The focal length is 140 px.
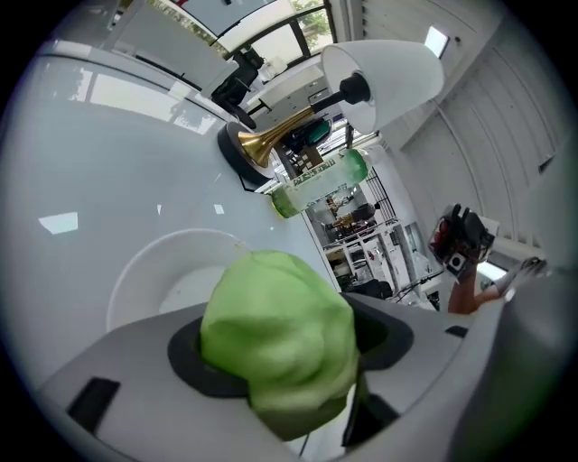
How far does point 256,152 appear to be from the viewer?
211 millimetres

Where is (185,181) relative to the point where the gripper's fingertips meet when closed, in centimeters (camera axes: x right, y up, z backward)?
(-11.4, 10.2, -0.4)

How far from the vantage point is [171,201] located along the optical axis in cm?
9.4

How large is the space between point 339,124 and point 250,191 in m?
5.851

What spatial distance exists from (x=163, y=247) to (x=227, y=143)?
0.176 meters

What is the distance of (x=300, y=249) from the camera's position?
295mm

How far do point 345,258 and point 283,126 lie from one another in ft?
8.523

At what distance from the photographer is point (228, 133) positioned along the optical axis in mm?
172

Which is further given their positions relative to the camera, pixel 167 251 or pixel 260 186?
pixel 260 186

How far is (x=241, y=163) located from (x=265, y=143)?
0.064 meters

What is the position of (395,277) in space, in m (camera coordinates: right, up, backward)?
(2.018, -0.916, -2.170)

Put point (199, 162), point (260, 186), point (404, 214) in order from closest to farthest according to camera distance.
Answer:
point (199, 162) → point (260, 186) → point (404, 214)

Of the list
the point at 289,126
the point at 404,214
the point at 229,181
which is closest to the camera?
the point at 229,181

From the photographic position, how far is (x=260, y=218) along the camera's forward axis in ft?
0.685

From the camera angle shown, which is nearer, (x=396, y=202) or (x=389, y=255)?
(x=389, y=255)

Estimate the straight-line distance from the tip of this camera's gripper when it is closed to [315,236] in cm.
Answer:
33.3

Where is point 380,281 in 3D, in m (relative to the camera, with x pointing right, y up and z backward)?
(1.364, -0.787, -1.768)

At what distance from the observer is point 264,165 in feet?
0.770

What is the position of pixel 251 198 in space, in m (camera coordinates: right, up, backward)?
(-0.062, 0.051, -0.210)

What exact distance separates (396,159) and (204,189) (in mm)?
3681

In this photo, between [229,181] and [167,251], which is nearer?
[167,251]

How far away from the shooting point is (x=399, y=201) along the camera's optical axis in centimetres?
566.0

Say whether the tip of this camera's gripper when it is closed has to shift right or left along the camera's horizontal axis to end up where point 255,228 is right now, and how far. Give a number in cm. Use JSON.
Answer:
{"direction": "left", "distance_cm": 5.7}

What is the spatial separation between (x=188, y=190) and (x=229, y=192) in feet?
0.198

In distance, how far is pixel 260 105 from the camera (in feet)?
4.492

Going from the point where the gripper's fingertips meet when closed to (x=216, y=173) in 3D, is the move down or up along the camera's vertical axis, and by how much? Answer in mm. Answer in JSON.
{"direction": "up", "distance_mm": 127}

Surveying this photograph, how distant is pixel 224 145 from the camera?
0.178 metres
